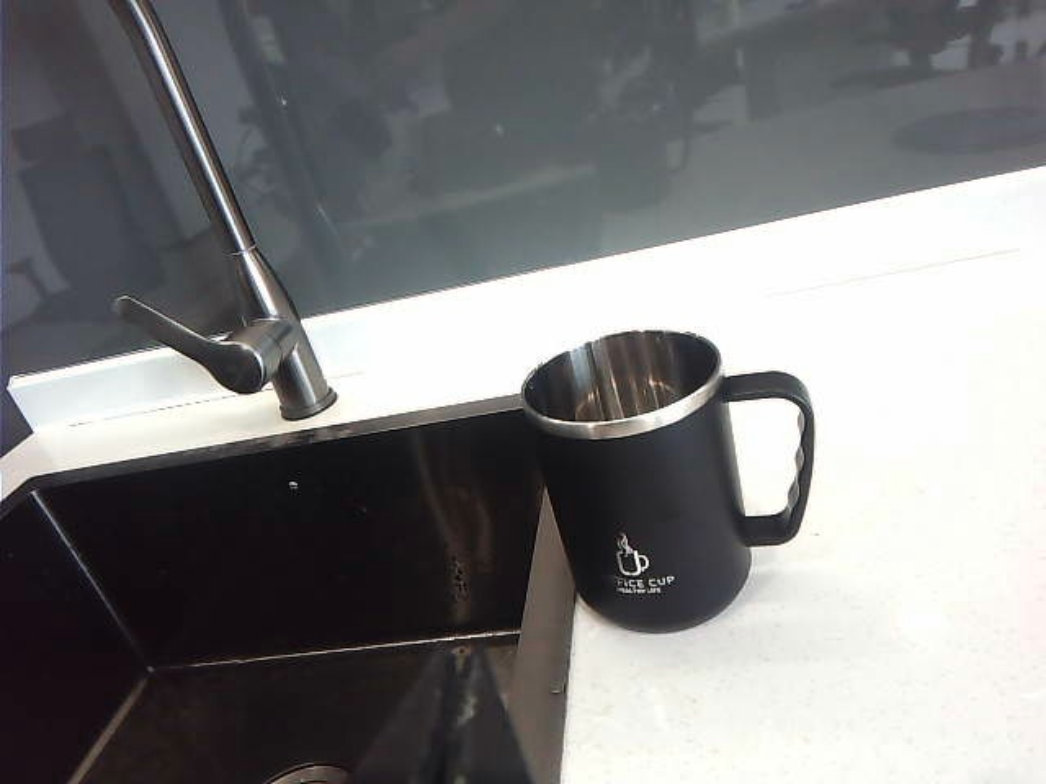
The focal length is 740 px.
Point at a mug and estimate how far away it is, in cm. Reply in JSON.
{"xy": [652, 477], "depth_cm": 27.9}
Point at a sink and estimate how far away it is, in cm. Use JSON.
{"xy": [280, 557], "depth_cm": 60.3}
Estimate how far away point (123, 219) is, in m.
0.655
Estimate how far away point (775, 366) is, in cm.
50.3
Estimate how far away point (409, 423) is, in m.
0.545
